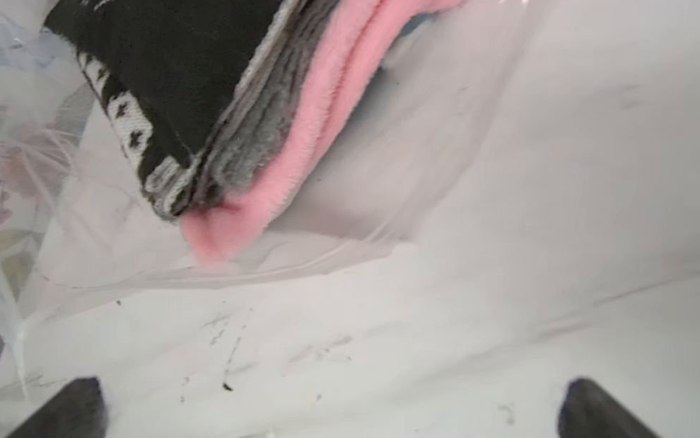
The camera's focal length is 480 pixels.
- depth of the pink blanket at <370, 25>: 9 in
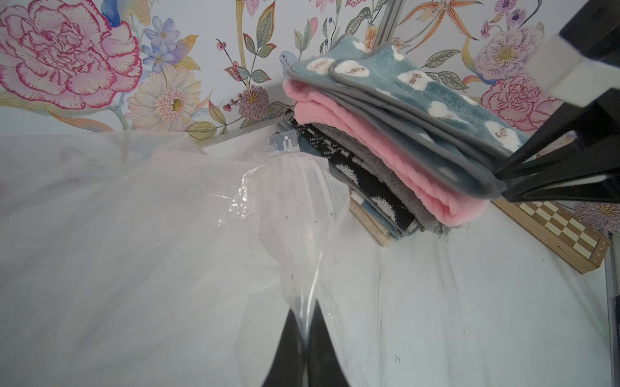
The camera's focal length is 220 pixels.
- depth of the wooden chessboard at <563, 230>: 18 in
